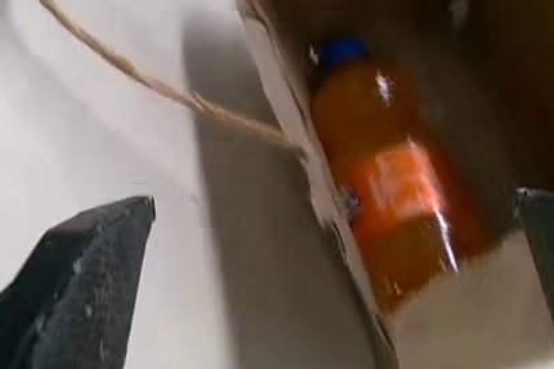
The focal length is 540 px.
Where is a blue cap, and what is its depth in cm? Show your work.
Position in the image: (340, 48)
Edges: (321, 55), (363, 42)
Size in pixels = √((363 − 321)² + (55 − 42)²) = 44 px
Actual size ≈ 2.4 cm
Distance from the camera = focal length × actual size ÷ size in pixels = 540 × 2.4 ÷ 44 = 29.5 cm
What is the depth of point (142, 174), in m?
0.20
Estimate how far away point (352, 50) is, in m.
0.30
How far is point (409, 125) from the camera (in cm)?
26.1
